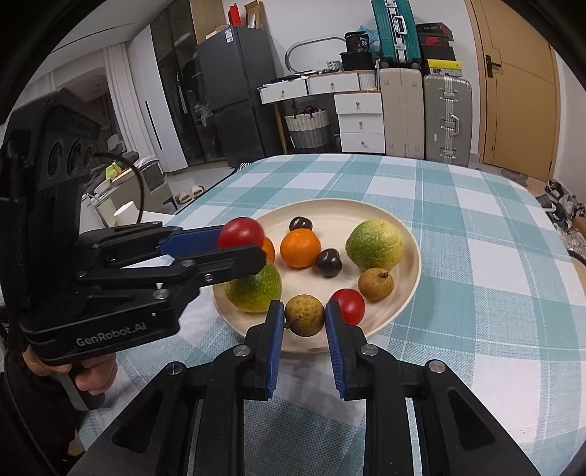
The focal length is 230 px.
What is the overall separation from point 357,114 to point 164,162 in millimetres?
2926

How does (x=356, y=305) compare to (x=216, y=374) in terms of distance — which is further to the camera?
(x=356, y=305)

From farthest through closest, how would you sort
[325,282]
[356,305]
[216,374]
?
[325,282], [356,305], [216,374]

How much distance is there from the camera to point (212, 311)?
21.8cm

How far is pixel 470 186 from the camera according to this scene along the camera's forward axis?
32.7cm

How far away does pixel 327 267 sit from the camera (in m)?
0.21

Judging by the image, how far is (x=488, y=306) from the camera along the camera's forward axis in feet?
0.52

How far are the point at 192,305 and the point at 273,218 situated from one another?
0.15 m

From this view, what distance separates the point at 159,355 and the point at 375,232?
249 mm

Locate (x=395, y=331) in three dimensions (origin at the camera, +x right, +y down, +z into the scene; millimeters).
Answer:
(77, 65, 168)

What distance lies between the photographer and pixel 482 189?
1.037 feet

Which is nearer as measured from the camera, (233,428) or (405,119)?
(233,428)

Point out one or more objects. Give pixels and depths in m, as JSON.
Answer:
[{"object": "small brown fruit", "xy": [303, 314], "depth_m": 0.120}]

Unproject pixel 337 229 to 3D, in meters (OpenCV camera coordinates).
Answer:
(0.042, -0.029, 0.277)

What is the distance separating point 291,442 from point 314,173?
0.46 m

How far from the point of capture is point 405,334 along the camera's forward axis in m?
0.16

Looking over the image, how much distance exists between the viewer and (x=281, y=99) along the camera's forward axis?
155.5 centimetres

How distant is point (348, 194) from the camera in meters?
0.36
